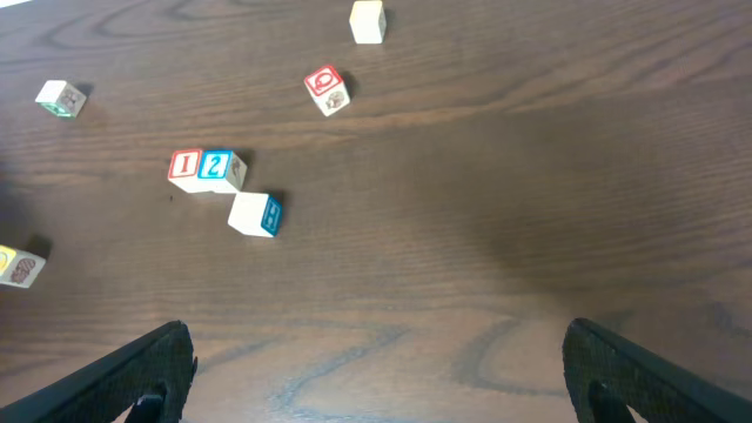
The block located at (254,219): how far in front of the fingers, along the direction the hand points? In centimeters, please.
Approx. 21.2 cm.

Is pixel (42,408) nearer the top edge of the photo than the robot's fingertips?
No.

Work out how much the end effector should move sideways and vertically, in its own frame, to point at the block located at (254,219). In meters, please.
Move 0.099 m left and 0.067 m down.

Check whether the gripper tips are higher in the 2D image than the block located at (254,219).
No.

